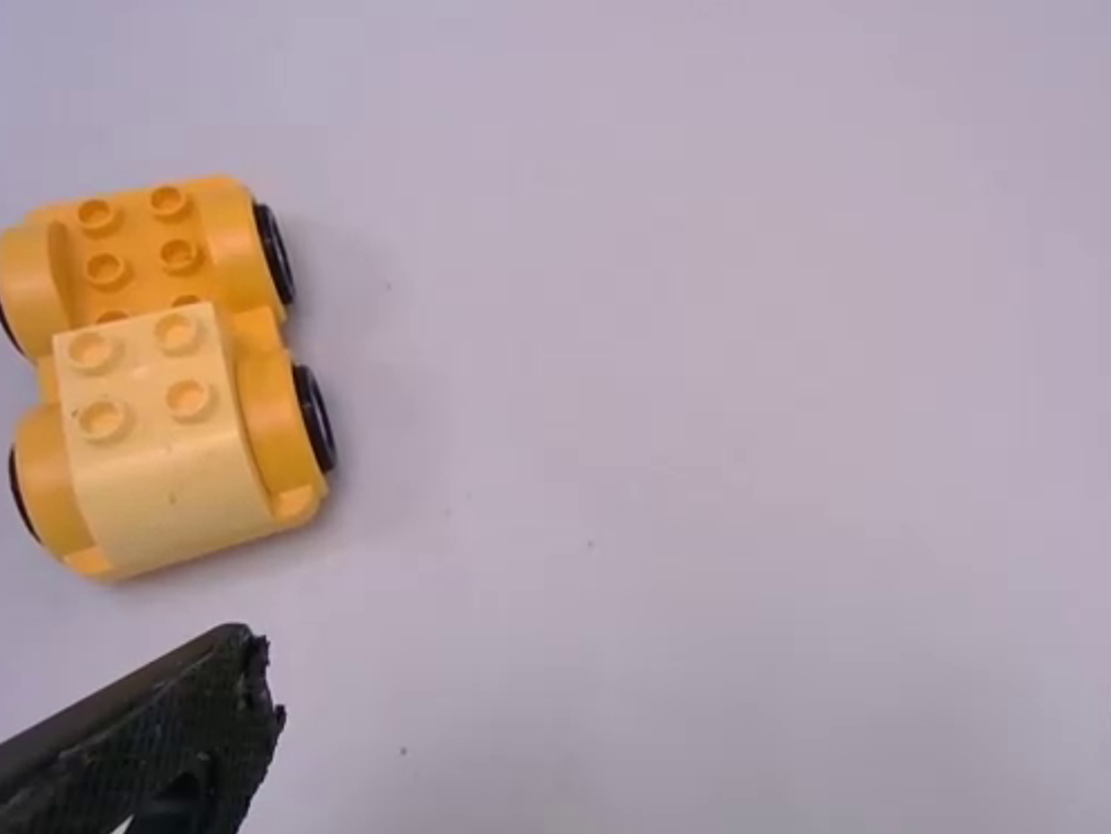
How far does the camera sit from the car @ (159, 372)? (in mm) 182 mm.
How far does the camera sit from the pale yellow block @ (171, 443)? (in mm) 177 mm.
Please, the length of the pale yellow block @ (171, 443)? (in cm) 5.2 cm.
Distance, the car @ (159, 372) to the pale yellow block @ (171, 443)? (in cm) 1.6 cm.
